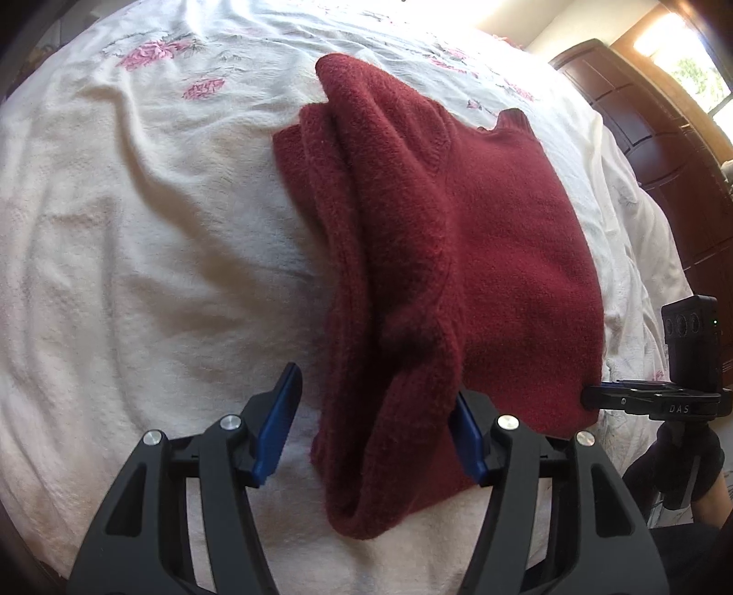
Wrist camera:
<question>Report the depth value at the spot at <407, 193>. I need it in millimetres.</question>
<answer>94mm</answer>
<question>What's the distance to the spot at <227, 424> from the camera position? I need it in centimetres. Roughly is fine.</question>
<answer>7cm</answer>
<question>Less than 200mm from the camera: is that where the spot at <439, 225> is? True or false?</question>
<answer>True</answer>
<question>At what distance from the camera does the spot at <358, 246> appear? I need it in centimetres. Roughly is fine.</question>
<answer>10cm</answer>
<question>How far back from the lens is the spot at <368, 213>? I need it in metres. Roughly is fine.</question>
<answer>0.10m</answer>
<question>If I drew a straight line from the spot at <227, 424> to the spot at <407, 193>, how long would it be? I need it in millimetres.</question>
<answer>95mm</answer>
